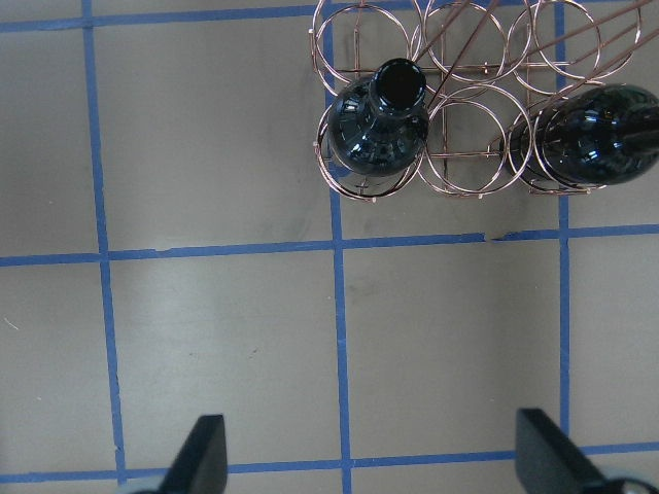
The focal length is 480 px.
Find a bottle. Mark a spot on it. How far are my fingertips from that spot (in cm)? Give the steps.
Where the fingertips would meet: at (367, 422), depth ≈ 16.0 cm
Bottle: at (378, 115), depth ≈ 25.6 cm
Forward = object depth - fingertip depth = 25.6 - 16.0 = 9.6 cm
Right of the fingertips ≈ 1.2 cm
Down from the fingertips ≈ -12.9 cm
Straight-line distance = sqrt(forward^2 + right^2 + down^2) = sqrt(9.6^2 + 1.2^2 + (-12.9)^2) = 16.1 cm
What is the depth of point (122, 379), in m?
0.508
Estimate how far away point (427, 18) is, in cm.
47.2
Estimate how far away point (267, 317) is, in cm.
50.4
